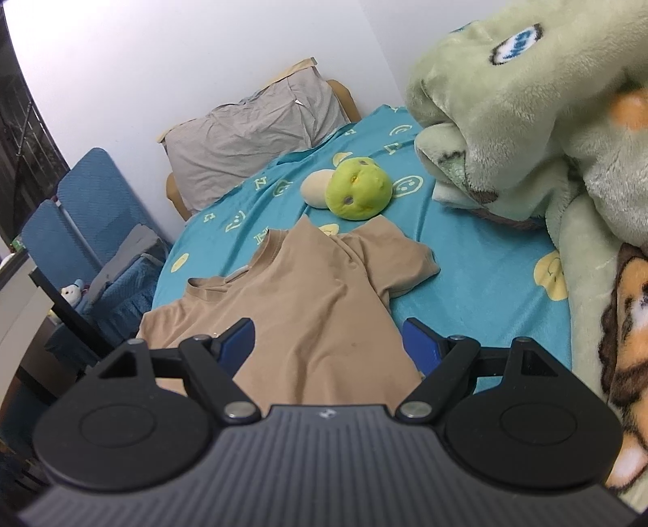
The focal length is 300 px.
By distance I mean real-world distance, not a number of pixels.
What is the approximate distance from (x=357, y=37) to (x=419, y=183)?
0.943 metres

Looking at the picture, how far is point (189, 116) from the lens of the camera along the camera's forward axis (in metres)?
1.078

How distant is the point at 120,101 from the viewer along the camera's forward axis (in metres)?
0.957

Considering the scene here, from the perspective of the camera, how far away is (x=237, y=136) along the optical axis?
97.6 cm

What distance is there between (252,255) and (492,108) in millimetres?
459

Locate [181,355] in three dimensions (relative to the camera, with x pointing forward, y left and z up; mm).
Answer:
(81, 46, -32)

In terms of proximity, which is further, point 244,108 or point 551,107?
point 244,108

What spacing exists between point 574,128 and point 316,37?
1.195m

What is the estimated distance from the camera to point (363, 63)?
1.122 m

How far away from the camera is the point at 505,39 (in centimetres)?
21.3

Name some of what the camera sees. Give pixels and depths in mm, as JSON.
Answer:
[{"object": "large green plush toy", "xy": [527, 122], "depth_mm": 175}, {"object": "grey pillow", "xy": [251, 138], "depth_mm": 981}, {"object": "shirt", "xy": [316, 308], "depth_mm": 361}, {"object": "green round plush", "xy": [359, 189], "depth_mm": 515}]

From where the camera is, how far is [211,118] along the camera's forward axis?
3.251 ft

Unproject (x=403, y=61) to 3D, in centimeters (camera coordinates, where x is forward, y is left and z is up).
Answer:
(102.3, -29.8, 77.0)

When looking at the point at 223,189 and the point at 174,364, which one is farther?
the point at 223,189

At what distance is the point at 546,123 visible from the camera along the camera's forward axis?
17.2 cm

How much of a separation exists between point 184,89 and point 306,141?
0.596 m

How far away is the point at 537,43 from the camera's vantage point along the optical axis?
142mm

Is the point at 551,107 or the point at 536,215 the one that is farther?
the point at 536,215
